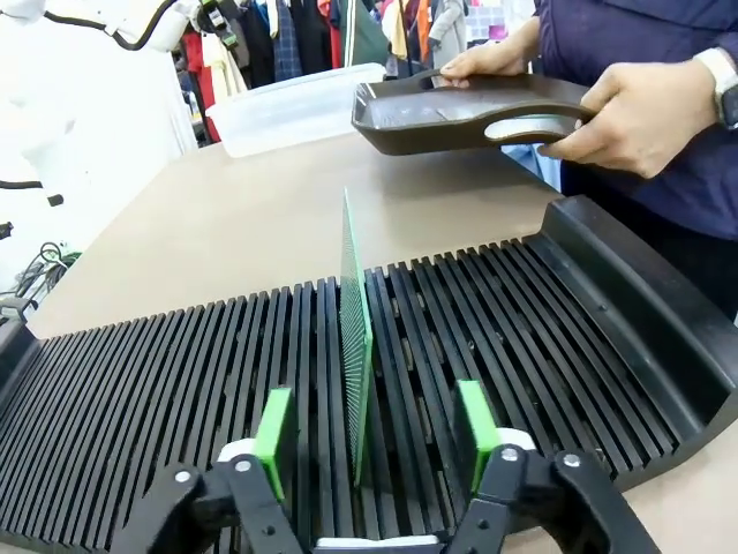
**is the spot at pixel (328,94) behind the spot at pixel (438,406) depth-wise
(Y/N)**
Y

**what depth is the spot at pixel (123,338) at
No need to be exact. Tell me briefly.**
Looks like 26 centimetres.

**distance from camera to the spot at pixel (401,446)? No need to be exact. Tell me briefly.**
Estimated at 17 centimetres.

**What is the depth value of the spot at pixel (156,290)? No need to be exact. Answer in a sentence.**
The spot at pixel (156,290) sits about 34 centimetres away.

